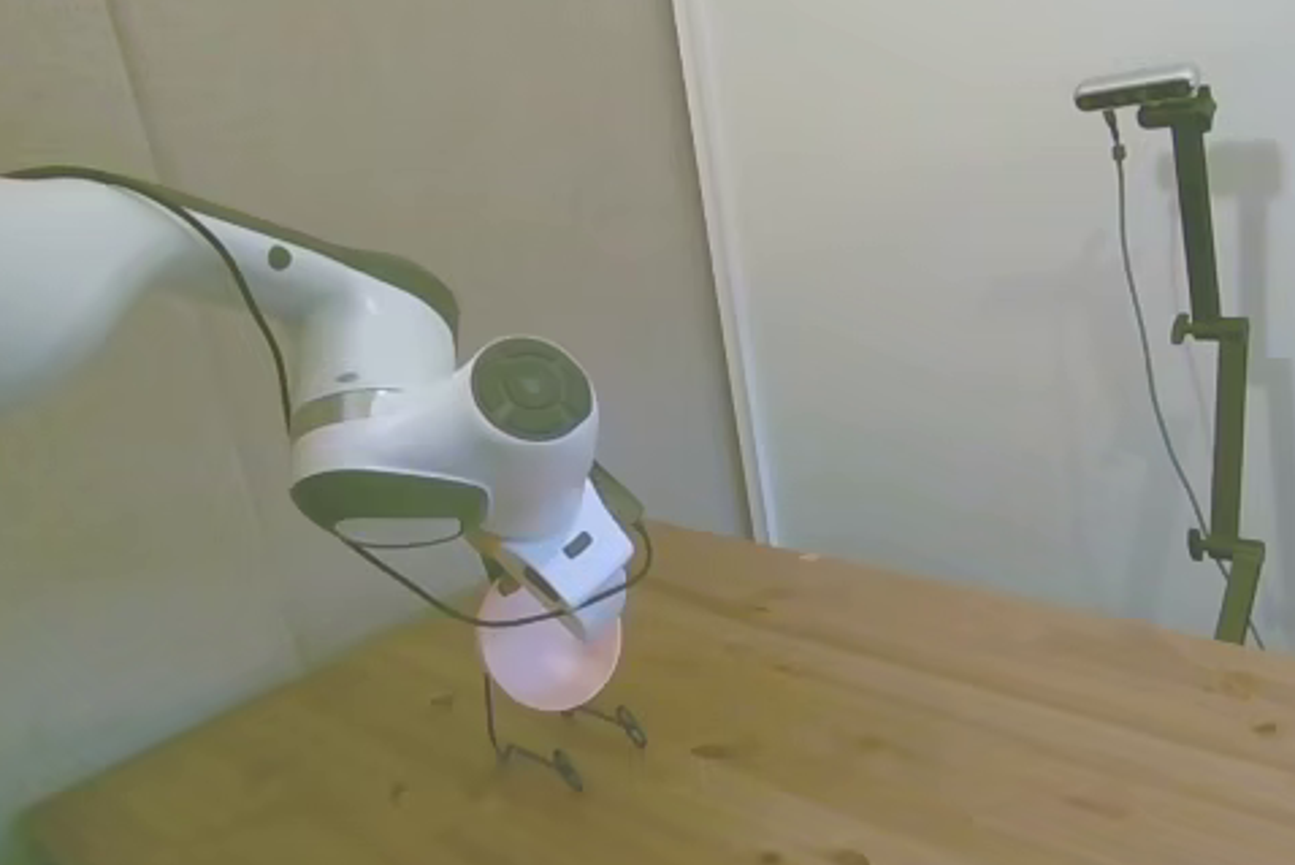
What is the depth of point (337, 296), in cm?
63.3
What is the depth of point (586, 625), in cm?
74.3
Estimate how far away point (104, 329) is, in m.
0.484
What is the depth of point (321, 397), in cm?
61.4
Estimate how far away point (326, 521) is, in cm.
60.8
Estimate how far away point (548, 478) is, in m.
0.626
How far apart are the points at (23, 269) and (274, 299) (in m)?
0.176
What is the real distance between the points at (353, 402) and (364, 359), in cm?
2.9
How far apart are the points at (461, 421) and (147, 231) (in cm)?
17.6
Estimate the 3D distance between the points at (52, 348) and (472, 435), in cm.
20.0
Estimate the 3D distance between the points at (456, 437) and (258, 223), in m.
0.160
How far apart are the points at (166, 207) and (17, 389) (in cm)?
12.8
